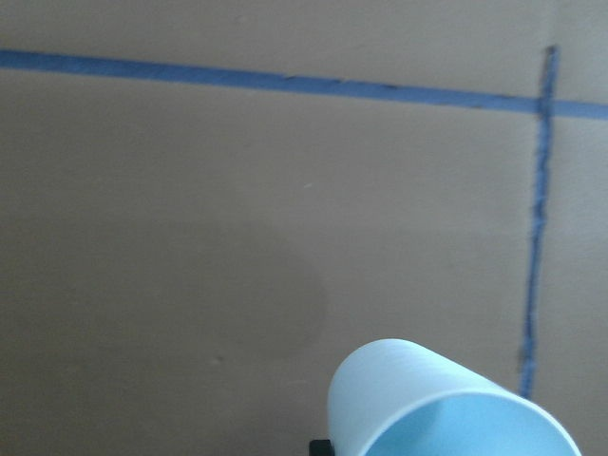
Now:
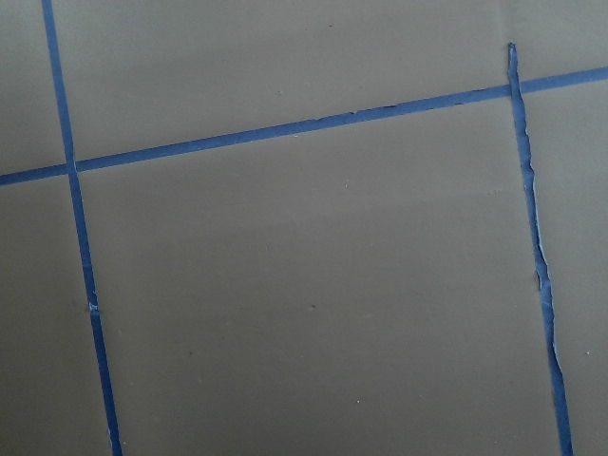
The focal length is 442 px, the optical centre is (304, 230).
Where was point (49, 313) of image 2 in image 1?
out of view
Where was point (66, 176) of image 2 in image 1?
out of view
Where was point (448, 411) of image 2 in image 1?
out of view
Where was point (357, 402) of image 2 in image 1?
out of view
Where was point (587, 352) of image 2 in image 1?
out of view
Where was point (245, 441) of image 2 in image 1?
out of view
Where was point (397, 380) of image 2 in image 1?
out of view
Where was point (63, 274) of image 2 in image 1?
out of view
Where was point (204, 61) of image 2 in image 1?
out of view
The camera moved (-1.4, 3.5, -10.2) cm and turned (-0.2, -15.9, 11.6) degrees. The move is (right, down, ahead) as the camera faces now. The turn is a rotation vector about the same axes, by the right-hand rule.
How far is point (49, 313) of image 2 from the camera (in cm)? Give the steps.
Match in image 1: out of view, so can't triangulate
Depth by eye ≈ 42.6 cm
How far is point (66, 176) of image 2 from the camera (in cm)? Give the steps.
Match in image 1: out of view, so can't triangulate
Depth by eye ≈ 42.0 cm
